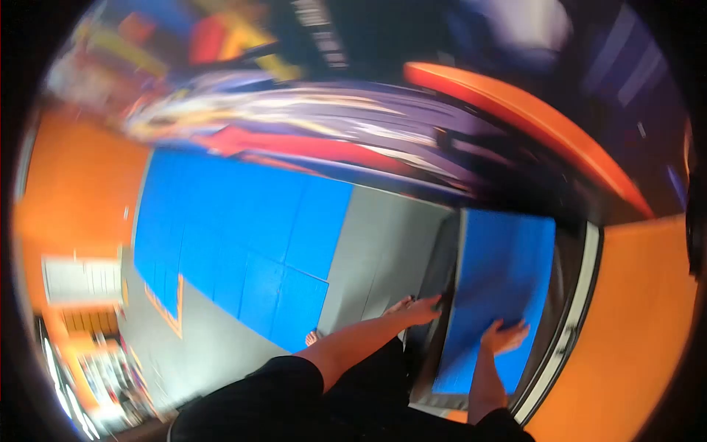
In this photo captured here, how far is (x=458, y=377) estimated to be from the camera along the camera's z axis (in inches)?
22.35

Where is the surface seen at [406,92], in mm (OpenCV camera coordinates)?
(88, -240, 356)

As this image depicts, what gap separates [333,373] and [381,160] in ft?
2.793

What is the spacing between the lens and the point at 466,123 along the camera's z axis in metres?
0.379

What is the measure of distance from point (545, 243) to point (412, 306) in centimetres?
48.5

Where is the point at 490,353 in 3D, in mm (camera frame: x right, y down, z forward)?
(389, 383, 502)

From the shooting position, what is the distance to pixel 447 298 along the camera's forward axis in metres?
0.636

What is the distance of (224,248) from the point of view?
64.67 inches

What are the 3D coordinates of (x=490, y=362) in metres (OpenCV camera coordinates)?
(0.377, 0.397, 0.477)

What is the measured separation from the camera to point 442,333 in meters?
0.632

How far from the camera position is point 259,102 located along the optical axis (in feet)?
1.724

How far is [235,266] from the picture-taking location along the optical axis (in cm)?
159.4

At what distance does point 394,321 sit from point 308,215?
3.562ft

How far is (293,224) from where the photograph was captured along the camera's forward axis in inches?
57.43

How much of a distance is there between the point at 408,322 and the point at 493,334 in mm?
315

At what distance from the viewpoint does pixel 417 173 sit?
0.834m
